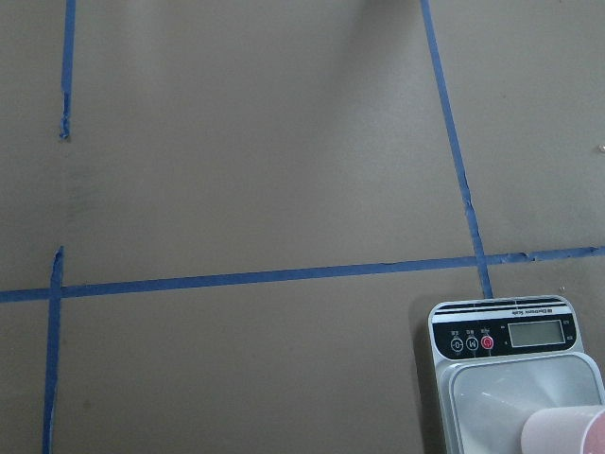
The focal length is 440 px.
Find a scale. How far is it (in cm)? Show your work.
Pixel: (511, 359)
Edges: (436, 384), (594, 361)
Apparent span = √((594 - 436)² + (384 - 361)²) = 160 px
Physical span ≈ 14.7 cm
Depth = focal length × physical span / apparent span = 440 × 14.7 / 160 = 40.4 cm
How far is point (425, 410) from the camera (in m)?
0.397
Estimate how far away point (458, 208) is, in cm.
45.7
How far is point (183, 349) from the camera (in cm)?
38.5
